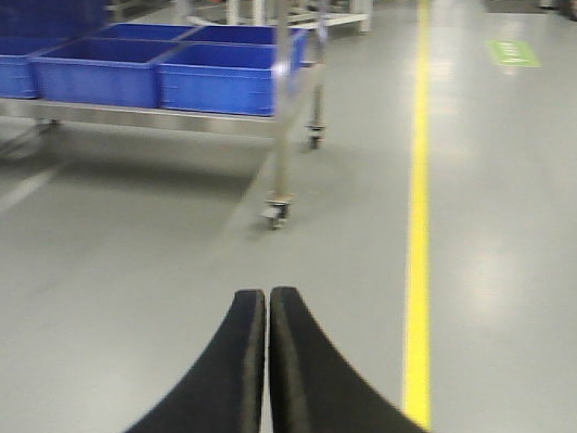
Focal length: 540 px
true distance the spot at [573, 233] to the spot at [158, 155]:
5.7 ft
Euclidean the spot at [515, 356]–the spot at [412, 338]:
0.8 ft
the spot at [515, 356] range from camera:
4.6 ft
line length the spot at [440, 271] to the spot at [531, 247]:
1.2 ft
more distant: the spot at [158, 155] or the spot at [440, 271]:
The spot at [158, 155]
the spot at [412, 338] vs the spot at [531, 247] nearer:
The spot at [412, 338]
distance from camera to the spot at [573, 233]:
6.2 ft
